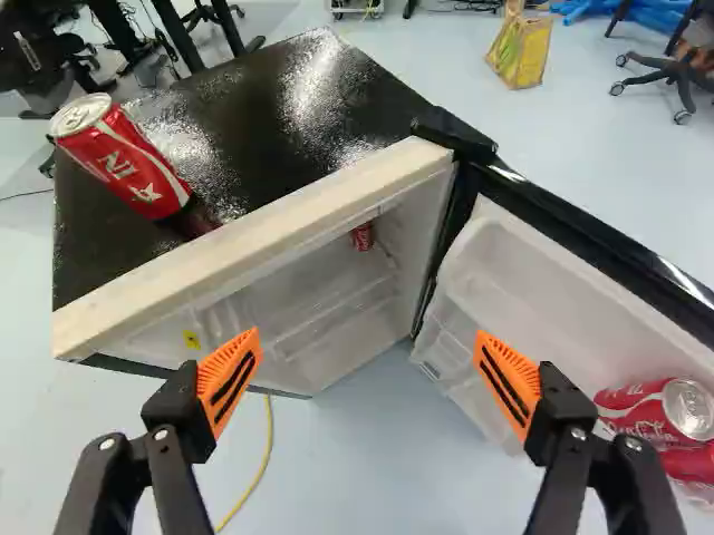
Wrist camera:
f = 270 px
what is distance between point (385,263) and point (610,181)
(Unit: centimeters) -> 137.6 cm
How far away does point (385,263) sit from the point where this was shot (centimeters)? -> 70.4 cm
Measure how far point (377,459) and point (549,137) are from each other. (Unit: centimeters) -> 179.3 cm
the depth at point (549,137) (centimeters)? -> 147.0 cm
